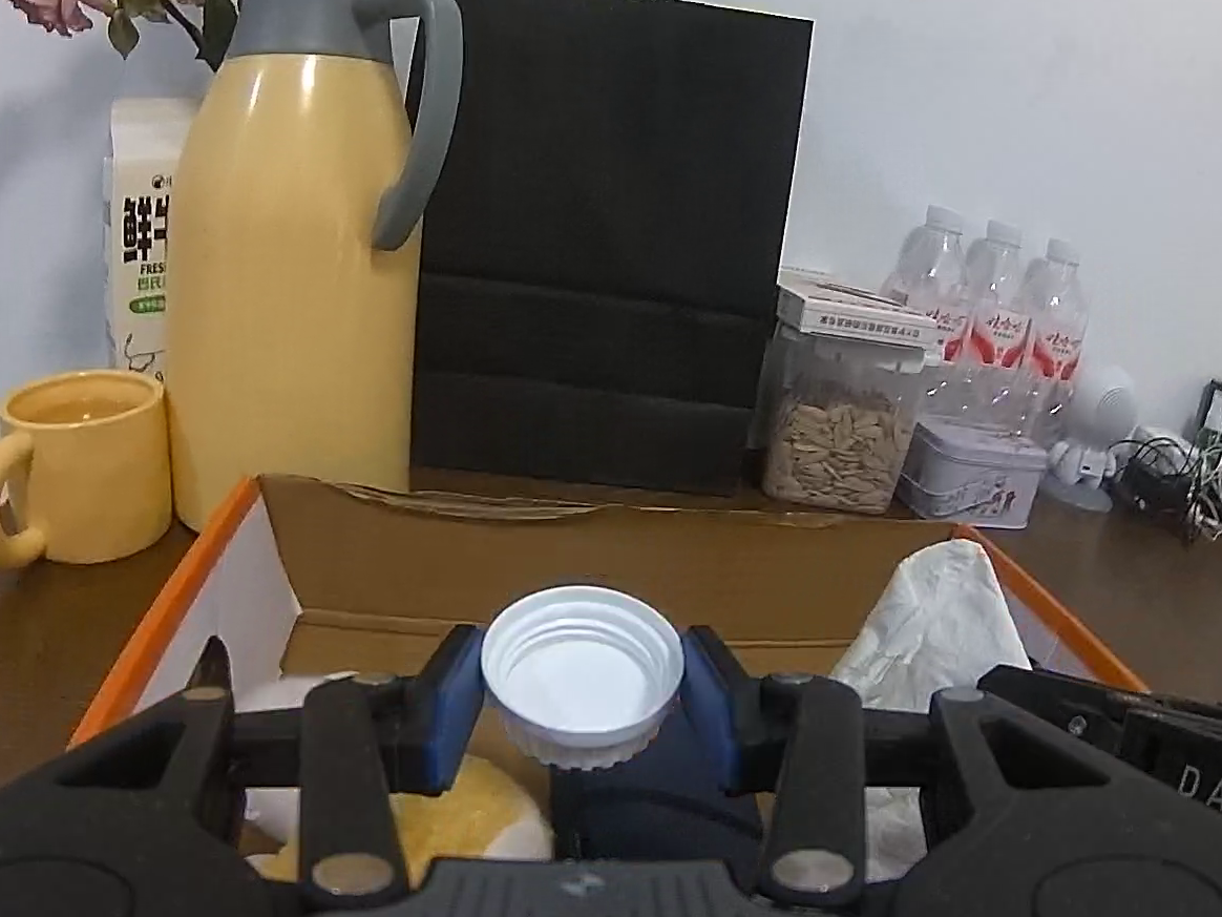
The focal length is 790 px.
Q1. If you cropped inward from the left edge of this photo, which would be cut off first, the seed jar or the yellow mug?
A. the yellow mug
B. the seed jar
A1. A.

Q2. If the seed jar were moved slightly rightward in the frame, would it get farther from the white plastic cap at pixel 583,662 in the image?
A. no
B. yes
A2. B.

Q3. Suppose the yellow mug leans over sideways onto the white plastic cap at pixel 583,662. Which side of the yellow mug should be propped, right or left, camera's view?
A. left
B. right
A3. B.

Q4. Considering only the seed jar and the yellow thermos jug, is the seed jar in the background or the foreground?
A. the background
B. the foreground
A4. A.

